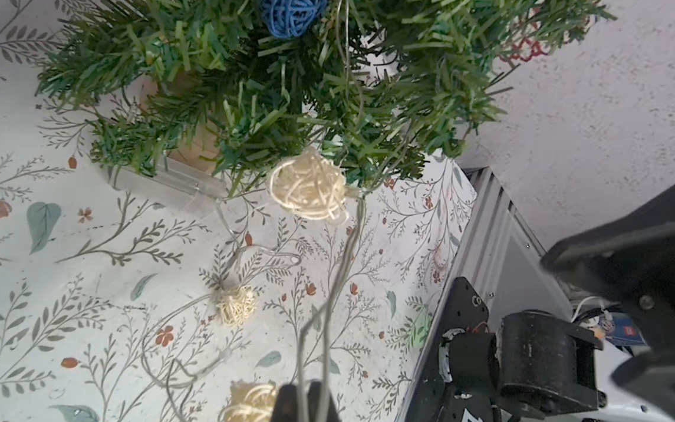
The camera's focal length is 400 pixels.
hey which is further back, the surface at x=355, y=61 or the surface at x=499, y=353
The surface at x=499, y=353.
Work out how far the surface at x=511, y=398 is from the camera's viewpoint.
About 41.1 centimetres.
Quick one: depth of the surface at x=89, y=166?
About 28.0 centimetres.
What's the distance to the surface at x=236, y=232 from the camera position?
About 34.4 centimetres.
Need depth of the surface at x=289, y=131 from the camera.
About 18.2 centimetres.
